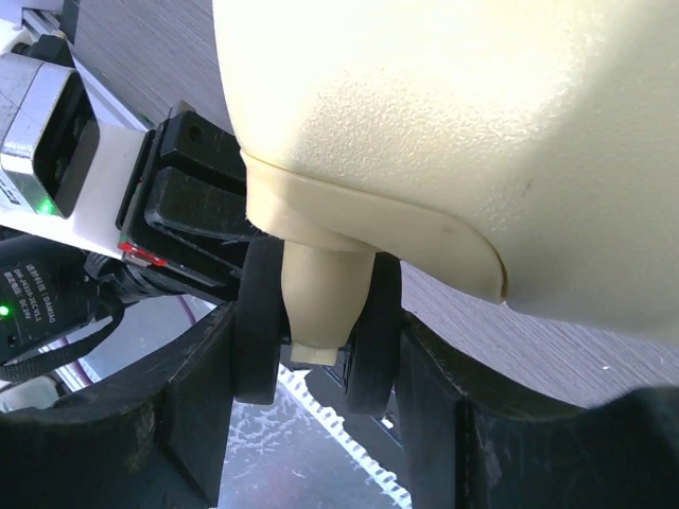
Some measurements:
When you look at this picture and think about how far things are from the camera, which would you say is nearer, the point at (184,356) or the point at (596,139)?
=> The point at (596,139) is closer.
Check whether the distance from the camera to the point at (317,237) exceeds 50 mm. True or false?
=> True
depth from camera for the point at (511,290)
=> Looks like 94 mm.
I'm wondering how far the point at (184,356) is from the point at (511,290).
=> It's about 70 mm.
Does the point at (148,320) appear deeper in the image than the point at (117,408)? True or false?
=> True
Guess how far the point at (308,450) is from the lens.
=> 517 mm.
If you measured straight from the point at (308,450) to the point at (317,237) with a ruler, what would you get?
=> approx 473 mm
